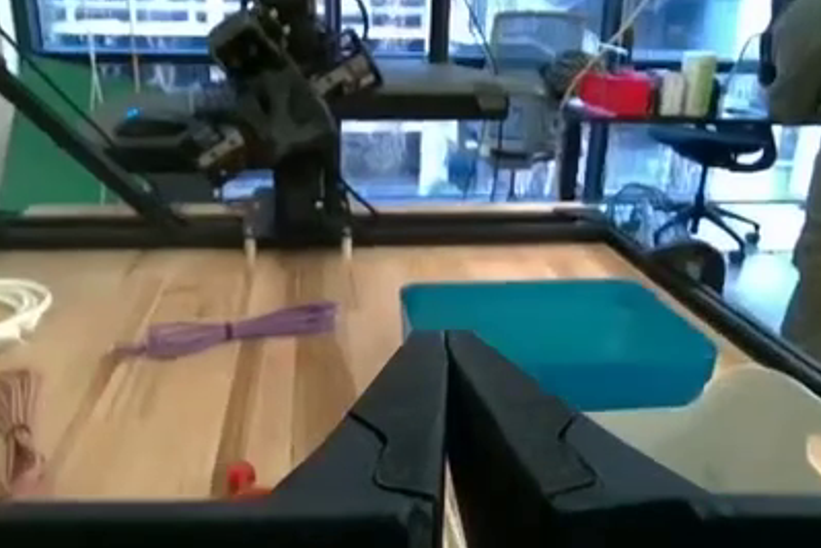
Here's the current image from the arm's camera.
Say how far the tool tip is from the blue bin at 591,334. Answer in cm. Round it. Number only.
43
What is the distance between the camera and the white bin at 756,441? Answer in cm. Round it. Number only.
35
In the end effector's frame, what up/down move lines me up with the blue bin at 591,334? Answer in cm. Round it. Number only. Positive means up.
-19
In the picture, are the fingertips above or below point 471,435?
above
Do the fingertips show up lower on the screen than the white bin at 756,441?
no
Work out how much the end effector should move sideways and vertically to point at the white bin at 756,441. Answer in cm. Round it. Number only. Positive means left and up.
[-18, -17]
